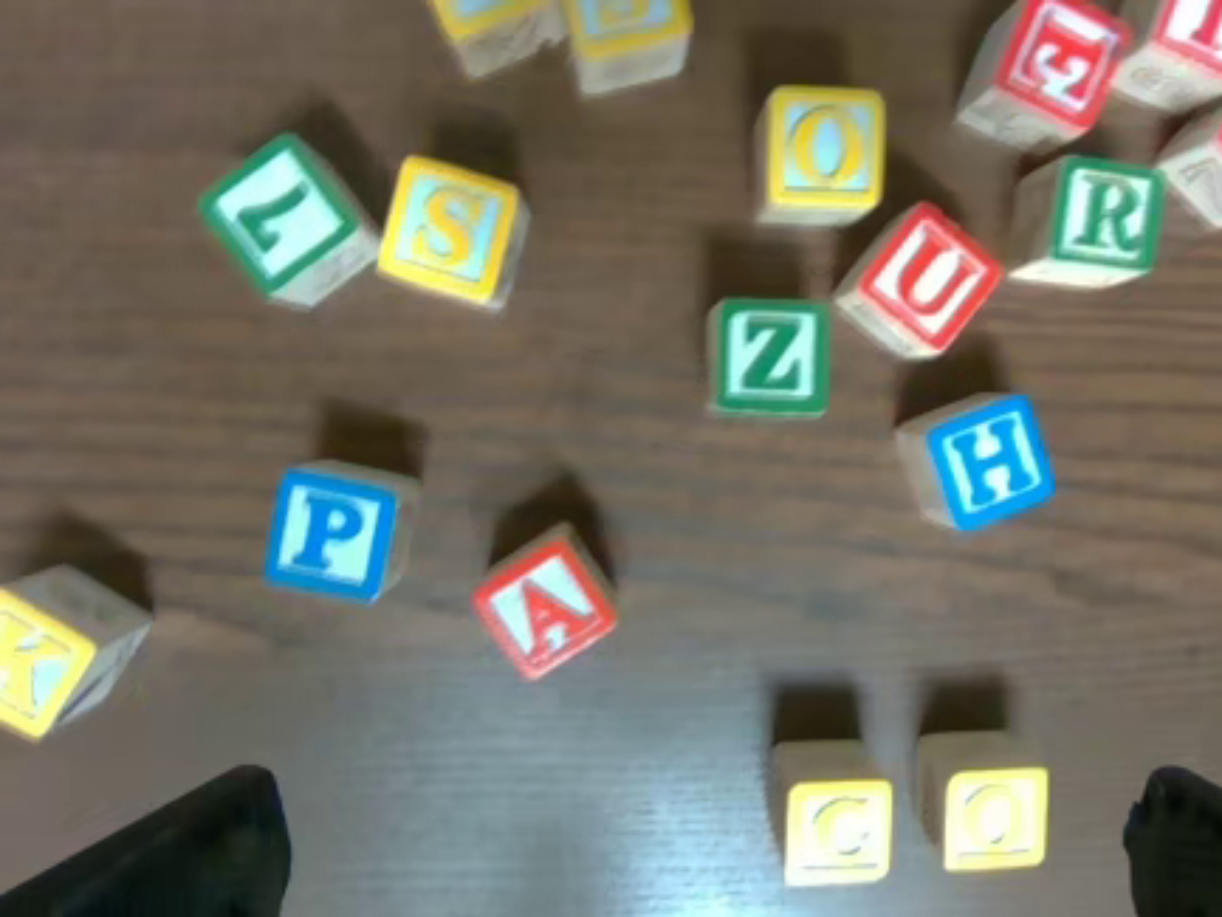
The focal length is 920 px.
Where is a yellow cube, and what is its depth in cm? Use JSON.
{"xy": [458, 218], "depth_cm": 23.2}
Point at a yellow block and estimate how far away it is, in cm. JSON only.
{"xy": [21, 656], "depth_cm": 23.4}
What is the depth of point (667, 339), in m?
0.270
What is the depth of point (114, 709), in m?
0.268
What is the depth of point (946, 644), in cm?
28.8
